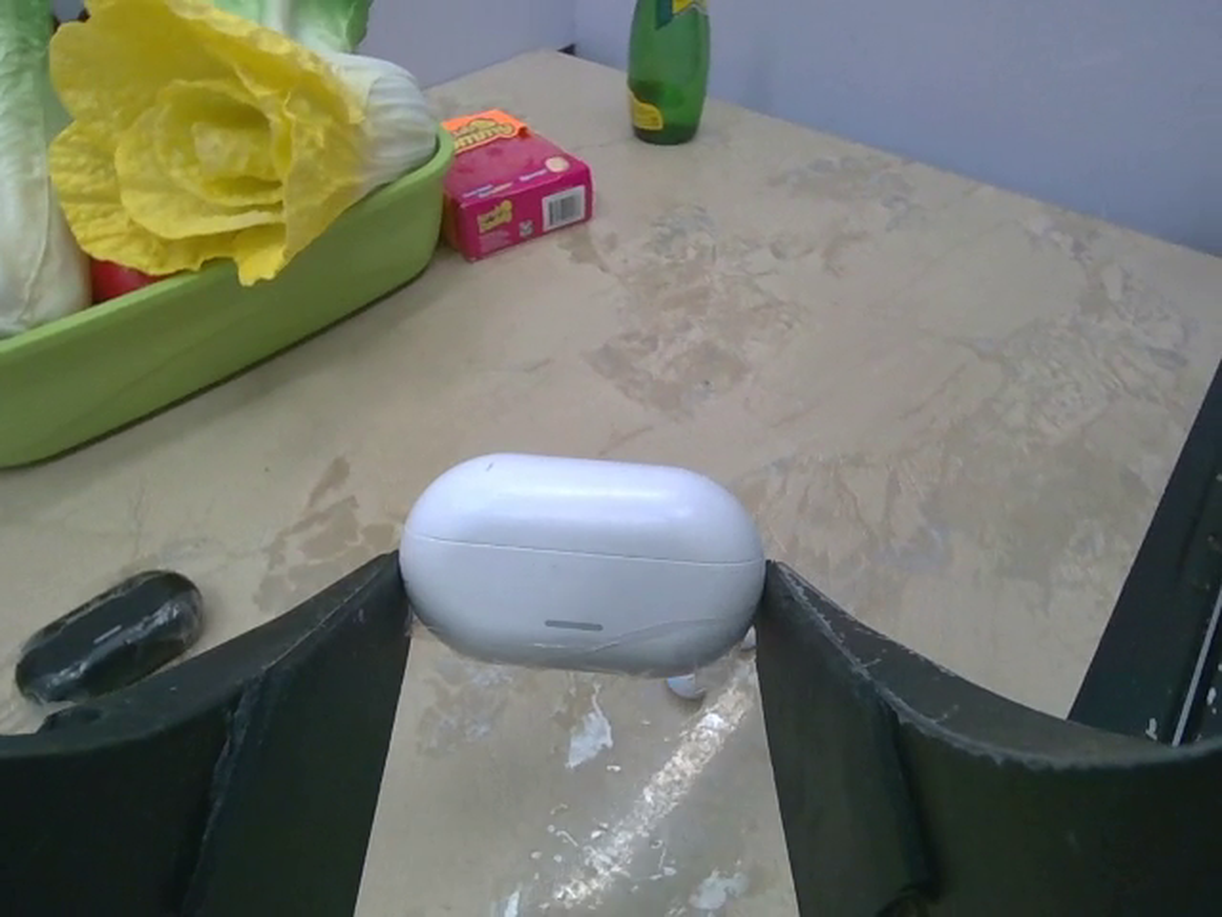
Tell me the width of the case in the real world. (Unit: centimetres) The estimated width of the case is 3.8cm.
How long is the case please (centimetres)? A ruler laid along the case would read about 6.4cm.
distance camera the case
(Unit: centimetres) From the viewpoint of this photo, the case is 12.7cm away.
